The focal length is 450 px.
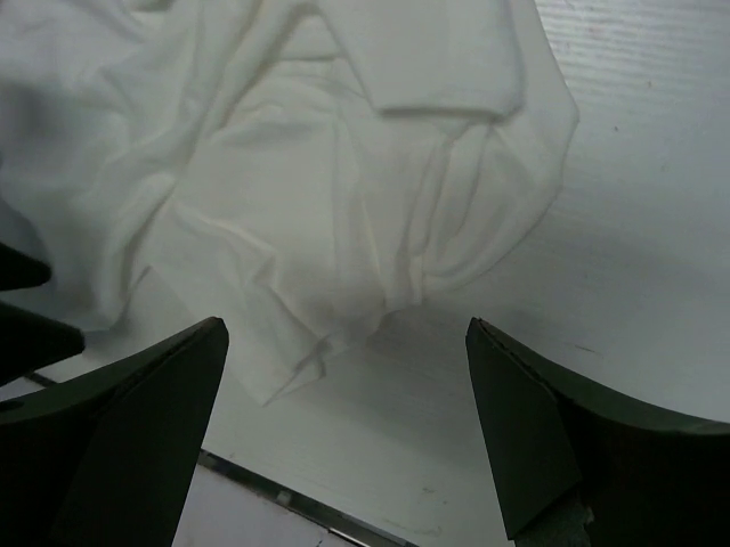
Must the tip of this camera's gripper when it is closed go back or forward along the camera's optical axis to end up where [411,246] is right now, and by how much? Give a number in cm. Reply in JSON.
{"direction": "forward", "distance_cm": 5.3}

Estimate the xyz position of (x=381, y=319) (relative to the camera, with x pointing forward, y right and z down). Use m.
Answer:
(0.223, 0.008, 0.020)

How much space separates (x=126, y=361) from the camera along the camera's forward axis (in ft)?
0.337

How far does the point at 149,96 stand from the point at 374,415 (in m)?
0.200

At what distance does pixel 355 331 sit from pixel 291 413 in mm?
75

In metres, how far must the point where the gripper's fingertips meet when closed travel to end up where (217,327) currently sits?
0.041

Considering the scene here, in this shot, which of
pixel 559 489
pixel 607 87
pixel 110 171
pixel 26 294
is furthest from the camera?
pixel 26 294

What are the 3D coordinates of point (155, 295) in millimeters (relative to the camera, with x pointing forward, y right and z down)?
(266, -125, 9)

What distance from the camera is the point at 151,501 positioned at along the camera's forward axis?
9.8cm

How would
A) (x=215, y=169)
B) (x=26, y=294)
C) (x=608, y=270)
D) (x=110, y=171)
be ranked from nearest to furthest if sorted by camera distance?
(x=608, y=270) < (x=215, y=169) < (x=110, y=171) < (x=26, y=294)

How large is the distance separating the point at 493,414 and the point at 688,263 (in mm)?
115

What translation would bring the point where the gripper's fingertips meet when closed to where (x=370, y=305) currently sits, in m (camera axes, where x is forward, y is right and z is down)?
(0.070, 0.009, -0.004)

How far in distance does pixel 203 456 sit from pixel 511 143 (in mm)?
273

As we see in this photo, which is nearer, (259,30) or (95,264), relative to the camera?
(259,30)

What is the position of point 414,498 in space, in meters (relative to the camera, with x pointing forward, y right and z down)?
(0.256, 0.028, 0.126)

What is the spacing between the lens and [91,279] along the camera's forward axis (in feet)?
0.878

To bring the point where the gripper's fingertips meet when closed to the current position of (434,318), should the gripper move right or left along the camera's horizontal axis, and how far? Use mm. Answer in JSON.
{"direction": "right", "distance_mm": 39}

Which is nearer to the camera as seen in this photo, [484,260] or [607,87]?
[607,87]

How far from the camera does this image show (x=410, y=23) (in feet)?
0.510

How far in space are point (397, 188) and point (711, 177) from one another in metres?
0.117

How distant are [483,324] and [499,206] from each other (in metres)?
0.066

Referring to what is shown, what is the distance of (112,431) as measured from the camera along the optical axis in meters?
0.083

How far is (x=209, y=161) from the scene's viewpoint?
0.710 feet

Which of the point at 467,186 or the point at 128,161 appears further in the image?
the point at 128,161

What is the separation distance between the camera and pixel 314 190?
8.14 inches

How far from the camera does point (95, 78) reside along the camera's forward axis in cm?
22.5

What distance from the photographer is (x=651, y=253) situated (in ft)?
0.580
